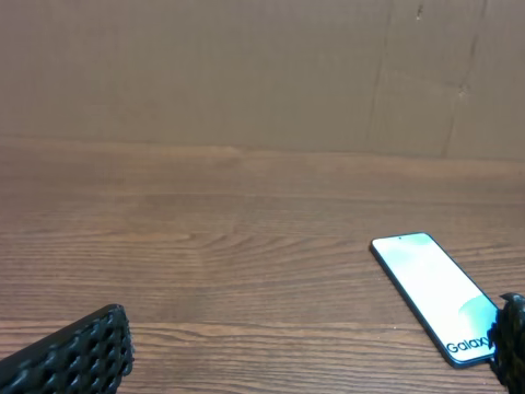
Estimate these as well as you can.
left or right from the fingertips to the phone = Right.
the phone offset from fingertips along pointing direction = 17 cm.
